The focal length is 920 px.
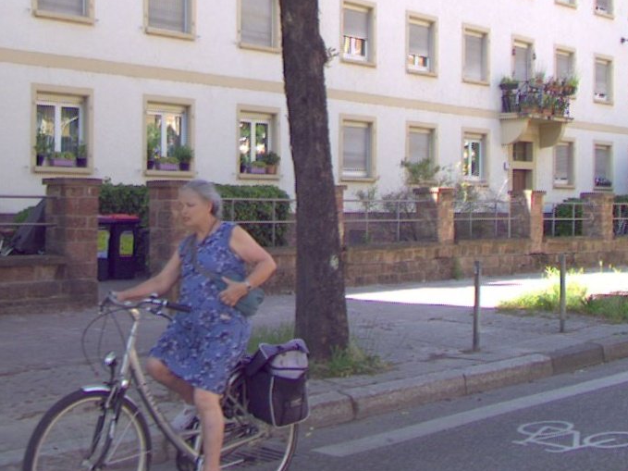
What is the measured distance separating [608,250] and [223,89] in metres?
9.10

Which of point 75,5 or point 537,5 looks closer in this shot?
point 75,5

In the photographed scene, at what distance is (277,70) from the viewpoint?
72.6 ft

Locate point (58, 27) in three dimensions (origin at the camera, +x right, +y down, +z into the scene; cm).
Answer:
(-507, -398, 1760)

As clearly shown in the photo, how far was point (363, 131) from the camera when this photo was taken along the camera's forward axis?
2479cm

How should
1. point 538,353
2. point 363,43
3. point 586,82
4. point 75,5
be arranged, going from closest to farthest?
point 538,353
point 75,5
point 363,43
point 586,82

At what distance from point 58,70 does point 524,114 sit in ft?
52.7

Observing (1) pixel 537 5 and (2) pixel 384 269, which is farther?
(1) pixel 537 5

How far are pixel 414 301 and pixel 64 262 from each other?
4867 mm

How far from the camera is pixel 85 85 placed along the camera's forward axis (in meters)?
18.1

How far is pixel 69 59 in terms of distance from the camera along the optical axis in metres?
17.8

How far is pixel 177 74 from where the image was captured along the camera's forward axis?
1983cm

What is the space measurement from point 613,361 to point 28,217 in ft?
22.8

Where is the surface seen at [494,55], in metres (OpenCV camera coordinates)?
(5.38, -5.32, 28.93)

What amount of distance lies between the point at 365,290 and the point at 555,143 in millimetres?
19365

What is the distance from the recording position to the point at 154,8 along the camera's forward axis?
771 inches

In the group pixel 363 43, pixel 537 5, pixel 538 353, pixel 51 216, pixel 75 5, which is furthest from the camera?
pixel 537 5

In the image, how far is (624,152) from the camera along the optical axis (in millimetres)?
35247

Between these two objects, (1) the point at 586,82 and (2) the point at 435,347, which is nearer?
(2) the point at 435,347

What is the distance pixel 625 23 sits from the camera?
35049mm

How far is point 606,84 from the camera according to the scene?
34457mm

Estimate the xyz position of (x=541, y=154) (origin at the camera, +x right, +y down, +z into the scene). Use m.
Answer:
(7.23, -2.55, 31.10)

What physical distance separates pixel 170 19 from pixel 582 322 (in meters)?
11.9
